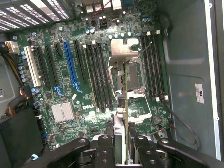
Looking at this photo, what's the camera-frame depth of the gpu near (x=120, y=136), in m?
0.123 m.
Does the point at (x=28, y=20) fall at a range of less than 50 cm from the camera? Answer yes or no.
Yes.
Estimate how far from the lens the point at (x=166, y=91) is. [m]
0.320 m.
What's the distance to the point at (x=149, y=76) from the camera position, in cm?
31.2 cm.
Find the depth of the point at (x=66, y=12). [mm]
250 mm.
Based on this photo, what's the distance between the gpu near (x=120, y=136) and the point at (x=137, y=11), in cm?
27.0 cm.
